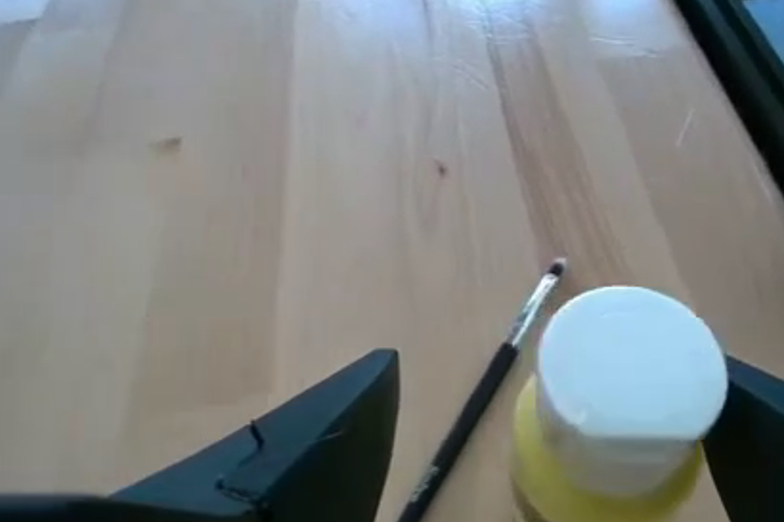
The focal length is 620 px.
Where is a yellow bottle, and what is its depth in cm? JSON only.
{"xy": [620, 400], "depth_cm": 8.2}
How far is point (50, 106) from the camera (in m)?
0.289
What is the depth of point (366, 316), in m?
0.213
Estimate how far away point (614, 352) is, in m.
0.087
